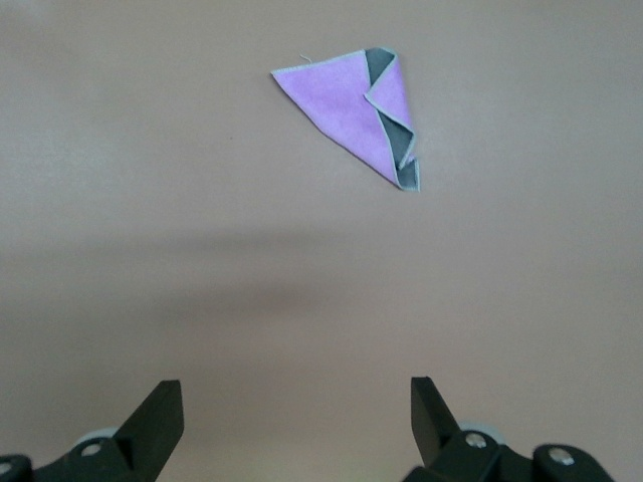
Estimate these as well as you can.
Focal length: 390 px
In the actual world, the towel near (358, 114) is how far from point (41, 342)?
0.625 m
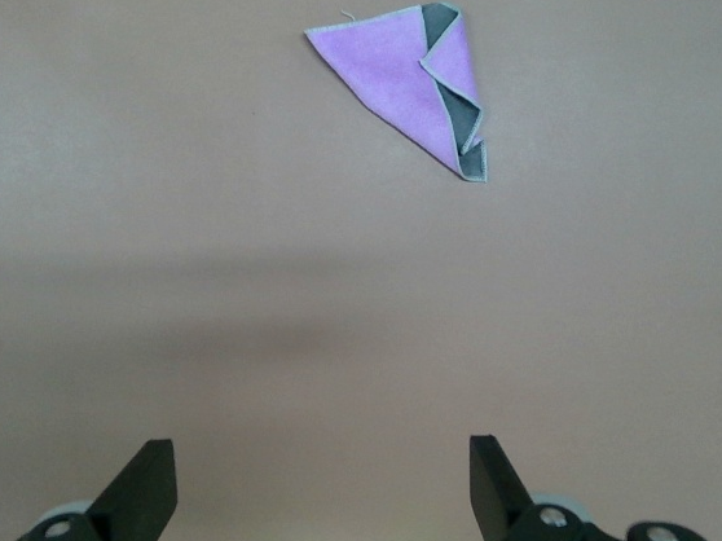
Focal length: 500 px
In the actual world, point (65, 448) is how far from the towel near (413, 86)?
0.654 m
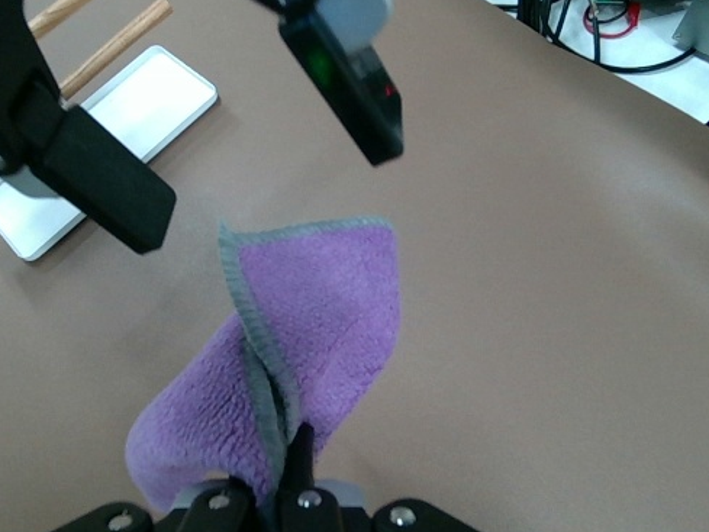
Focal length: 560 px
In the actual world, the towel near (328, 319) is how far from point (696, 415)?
0.349 m
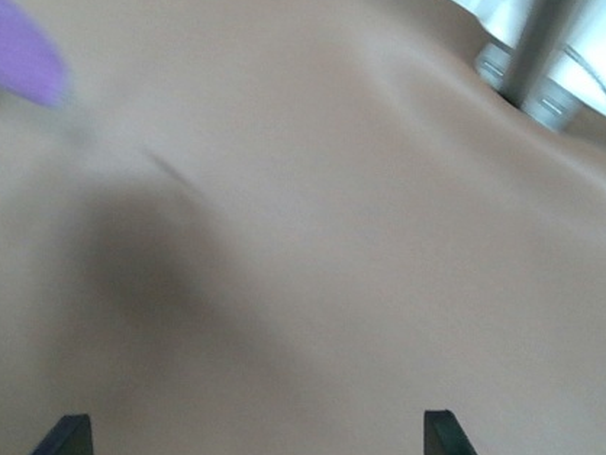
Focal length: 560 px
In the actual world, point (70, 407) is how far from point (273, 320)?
0.179 m
